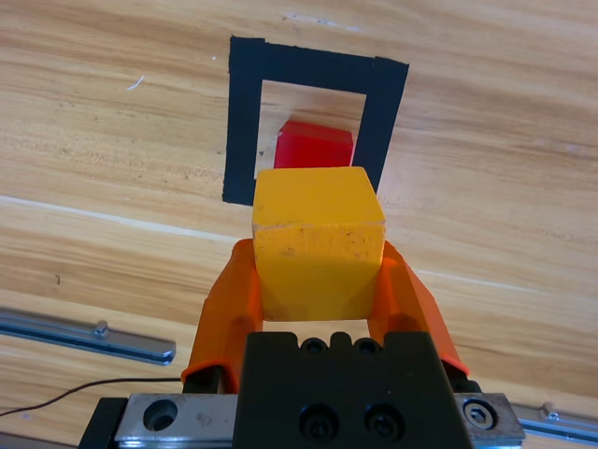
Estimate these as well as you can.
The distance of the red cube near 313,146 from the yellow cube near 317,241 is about 9.3 cm.
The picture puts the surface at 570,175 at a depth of 22.2 cm.
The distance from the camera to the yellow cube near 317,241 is 11.0 cm.
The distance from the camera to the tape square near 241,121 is 22.9 cm.
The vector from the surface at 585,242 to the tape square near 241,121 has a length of 23.9 cm.
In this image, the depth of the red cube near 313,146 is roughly 19.0 cm.
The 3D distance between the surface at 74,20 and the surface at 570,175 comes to 31.2 cm.
